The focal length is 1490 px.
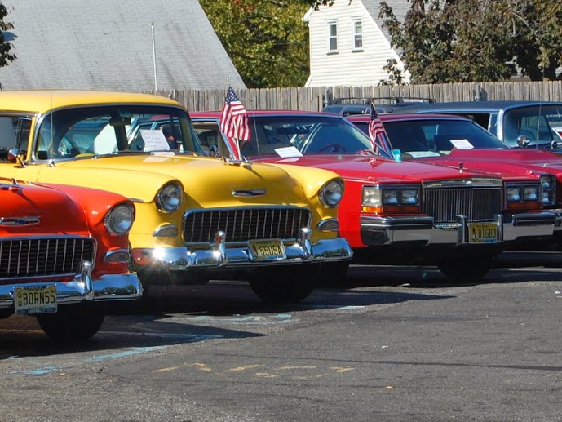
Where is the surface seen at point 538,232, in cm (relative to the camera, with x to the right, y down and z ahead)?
(265, 22, 1538)

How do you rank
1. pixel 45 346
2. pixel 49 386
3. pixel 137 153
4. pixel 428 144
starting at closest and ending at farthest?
1. pixel 49 386
2. pixel 45 346
3. pixel 137 153
4. pixel 428 144

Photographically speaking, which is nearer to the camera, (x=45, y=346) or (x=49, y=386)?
(x=49, y=386)

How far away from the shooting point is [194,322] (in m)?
12.4

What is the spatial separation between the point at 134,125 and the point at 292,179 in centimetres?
158

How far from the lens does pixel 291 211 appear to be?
12.9 m

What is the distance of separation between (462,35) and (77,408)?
33639 millimetres

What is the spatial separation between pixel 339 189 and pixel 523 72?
2975 cm

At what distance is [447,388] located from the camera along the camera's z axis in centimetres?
901

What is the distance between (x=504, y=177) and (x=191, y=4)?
113ft

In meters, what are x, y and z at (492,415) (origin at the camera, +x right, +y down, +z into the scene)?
(1.15, 1.11, 8.20)

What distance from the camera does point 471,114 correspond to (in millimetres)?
18719

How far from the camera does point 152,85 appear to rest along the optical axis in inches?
1795

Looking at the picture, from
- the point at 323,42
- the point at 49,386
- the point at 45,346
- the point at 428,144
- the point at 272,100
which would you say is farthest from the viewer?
the point at 323,42

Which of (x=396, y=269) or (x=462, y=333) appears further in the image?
(x=396, y=269)

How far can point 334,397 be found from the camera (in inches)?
345

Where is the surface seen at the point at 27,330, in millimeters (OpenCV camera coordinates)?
(-2078, 975, 12230)

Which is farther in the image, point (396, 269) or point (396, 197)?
point (396, 269)

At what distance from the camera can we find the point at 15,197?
10537 millimetres

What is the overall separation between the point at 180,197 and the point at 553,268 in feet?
20.3

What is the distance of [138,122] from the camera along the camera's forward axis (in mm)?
13665

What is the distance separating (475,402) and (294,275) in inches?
195

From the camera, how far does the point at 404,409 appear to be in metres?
8.39
